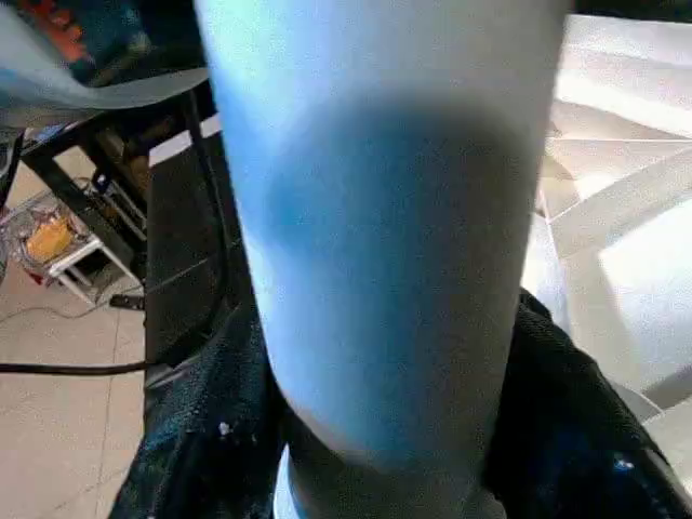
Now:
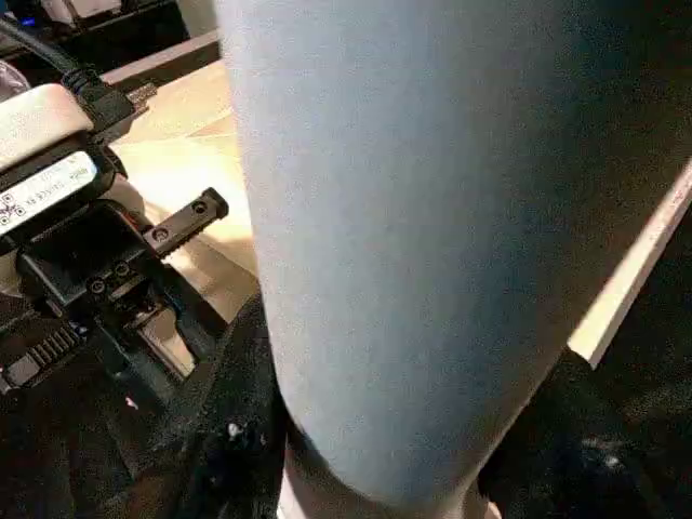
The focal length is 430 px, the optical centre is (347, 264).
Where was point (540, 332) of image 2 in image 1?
on the gripper
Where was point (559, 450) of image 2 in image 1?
on the gripper
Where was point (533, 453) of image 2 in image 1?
on the gripper
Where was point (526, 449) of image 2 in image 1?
on the gripper
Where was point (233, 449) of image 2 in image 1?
on the gripper
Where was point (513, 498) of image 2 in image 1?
on the gripper
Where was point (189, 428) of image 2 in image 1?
on the gripper
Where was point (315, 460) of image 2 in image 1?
on the gripper
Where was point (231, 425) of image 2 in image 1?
on the gripper
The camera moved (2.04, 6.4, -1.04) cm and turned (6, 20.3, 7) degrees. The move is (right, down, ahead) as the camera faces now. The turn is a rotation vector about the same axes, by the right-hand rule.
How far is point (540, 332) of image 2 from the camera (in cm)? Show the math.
In image 1: it moves with the camera, so can't triangulate
Estimated depth ≈ 5.4 cm
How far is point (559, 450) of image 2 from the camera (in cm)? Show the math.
In image 1: it moves with the camera, so can't triangulate
Estimated depth ≈ 7.0 cm
